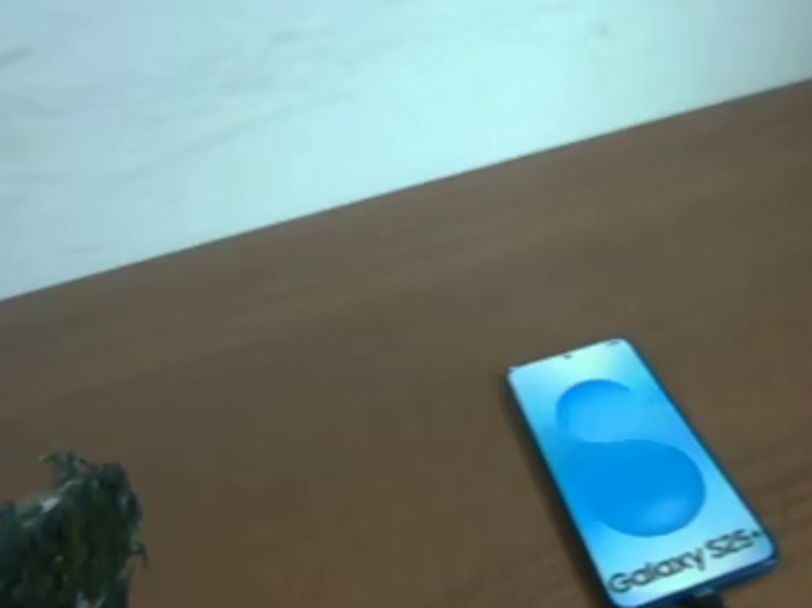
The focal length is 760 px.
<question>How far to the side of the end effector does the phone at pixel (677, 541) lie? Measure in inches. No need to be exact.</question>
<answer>right: 3 in</answer>
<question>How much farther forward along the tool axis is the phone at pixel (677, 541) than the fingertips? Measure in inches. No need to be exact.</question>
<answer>6 in</answer>
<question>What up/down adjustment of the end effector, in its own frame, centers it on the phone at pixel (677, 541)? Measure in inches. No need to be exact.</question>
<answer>down: 7 in</answer>
